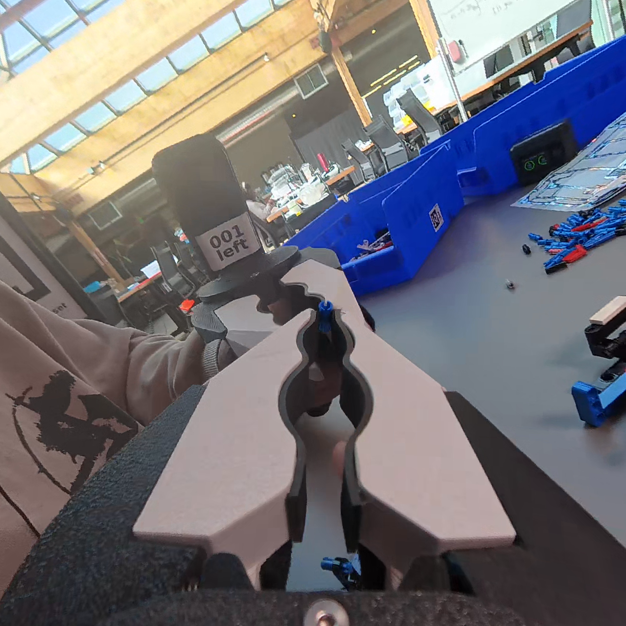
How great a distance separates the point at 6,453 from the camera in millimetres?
254

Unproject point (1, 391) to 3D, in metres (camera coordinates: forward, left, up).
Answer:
(0.290, 0.224, -0.059)

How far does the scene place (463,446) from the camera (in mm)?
76

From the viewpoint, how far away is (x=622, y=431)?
0.17m

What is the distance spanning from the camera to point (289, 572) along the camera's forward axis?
0.20 meters

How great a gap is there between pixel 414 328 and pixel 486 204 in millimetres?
332

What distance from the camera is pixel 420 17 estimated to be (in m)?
5.03

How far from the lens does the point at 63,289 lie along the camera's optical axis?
0.76m

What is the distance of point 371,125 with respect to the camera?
468.0 centimetres

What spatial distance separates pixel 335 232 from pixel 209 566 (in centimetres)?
68.5

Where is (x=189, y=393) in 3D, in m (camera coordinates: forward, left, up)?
(0.094, 0.029, -0.020)

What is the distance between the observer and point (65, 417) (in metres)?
0.31

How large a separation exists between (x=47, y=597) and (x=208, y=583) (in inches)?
0.88

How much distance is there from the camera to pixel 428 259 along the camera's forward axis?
1.731 ft

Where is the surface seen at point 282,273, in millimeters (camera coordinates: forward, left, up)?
(251, 18, 23)

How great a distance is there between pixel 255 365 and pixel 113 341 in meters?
0.38
